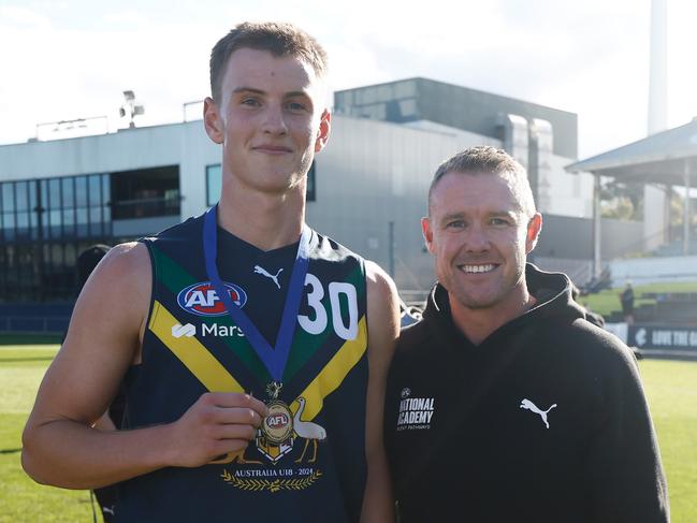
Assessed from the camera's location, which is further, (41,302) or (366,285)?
(41,302)

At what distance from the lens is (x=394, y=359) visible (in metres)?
3.19

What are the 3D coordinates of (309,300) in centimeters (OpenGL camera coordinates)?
(-13, -13, -263)

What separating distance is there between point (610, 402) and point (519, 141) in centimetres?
4356

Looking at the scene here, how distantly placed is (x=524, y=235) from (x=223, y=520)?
153cm

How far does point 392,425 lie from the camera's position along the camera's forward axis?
10.2 ft

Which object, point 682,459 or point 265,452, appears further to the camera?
point 682,459

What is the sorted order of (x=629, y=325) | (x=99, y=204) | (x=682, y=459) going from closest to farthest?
(x=682, y=459) < (x=629, y=325) < (x=99, y=204)

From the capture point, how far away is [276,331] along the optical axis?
2.56 metres

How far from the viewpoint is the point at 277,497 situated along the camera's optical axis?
2.41 meters

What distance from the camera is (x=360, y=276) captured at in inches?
110

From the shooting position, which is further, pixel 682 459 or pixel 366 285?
pixel 682 459

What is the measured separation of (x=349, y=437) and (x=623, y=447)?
3.05 ft

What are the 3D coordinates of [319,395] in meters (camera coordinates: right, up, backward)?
(-0.09, -0.42, -2.56)

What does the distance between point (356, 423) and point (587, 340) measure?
91cm

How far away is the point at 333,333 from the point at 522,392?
0.76 metres

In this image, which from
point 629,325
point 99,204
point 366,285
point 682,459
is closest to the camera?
point 366,285

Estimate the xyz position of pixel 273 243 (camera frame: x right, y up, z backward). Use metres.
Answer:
(-0.25, 0.06, -2.71)

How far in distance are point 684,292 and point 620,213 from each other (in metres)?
45.6

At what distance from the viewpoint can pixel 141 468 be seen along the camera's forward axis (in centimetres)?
231

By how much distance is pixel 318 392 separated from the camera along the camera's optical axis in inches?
101

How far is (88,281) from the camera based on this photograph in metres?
2.42

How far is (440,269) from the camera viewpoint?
10.4 feet
